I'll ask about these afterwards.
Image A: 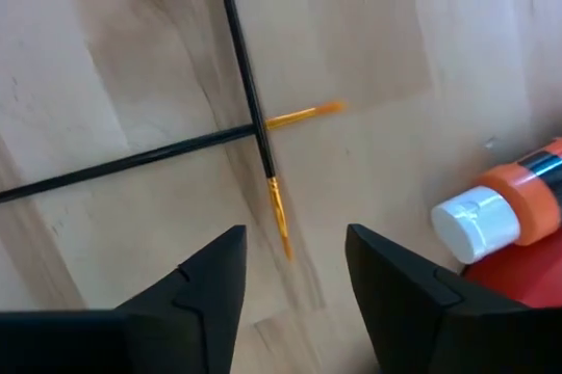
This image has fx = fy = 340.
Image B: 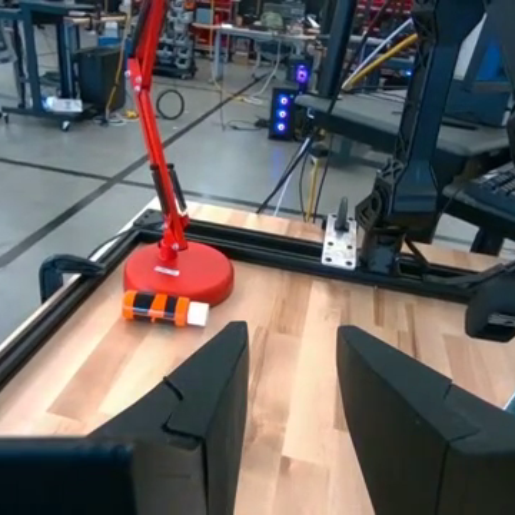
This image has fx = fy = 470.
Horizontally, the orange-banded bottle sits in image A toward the right.
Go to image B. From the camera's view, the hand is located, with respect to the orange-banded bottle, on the right.
